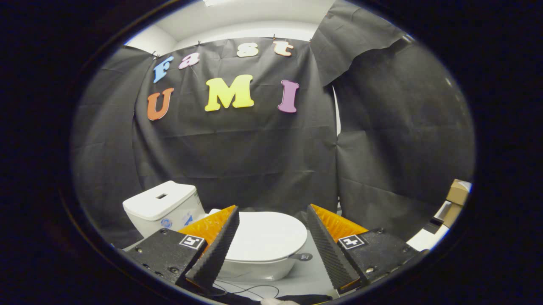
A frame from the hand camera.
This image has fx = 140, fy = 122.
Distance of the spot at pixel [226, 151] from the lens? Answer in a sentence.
The z-distance from the camera to the spot at pixel [226, 151] is 42.5in.

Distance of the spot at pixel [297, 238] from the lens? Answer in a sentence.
The z-distance from the camera to the spot at pixel [297, 238] is 16.4in.

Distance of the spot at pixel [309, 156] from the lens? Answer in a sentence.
The z-distance from the camera to the spot at pixel [309, 156] is 45.2in.

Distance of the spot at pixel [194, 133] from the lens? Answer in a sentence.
The z-distance from the camera to the spot at pixel [194, 133] is 39.6in.

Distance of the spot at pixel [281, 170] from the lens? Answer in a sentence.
The z-distance from the camera to the spot at pixel [281, 170] is 46.3in.

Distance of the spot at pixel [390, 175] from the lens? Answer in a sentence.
The z-distance from the camera to the spot at pixel [390, 175] is 20.5in.

